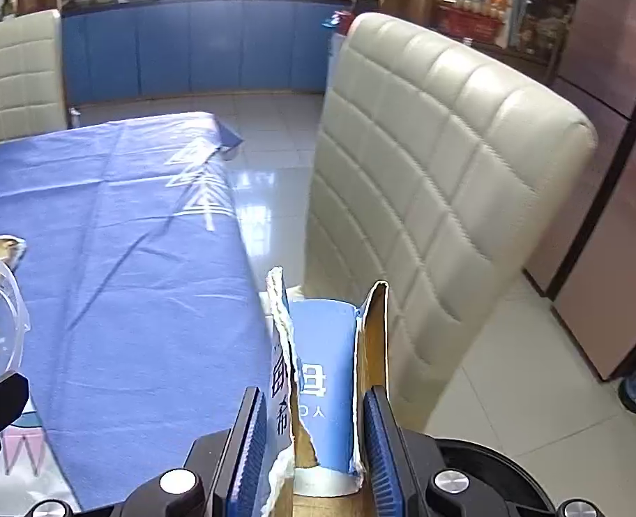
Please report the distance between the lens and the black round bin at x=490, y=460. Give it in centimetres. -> 32.5
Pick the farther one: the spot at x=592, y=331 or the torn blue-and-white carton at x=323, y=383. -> spot at x=592, y=331
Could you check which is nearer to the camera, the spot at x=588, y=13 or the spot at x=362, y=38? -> spot at x=362, y=38
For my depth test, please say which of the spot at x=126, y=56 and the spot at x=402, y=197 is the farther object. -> spot at x=126, y=56
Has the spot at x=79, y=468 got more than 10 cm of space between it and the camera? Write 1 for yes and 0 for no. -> 1
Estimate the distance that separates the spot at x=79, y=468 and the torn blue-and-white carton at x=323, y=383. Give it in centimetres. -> 20.7
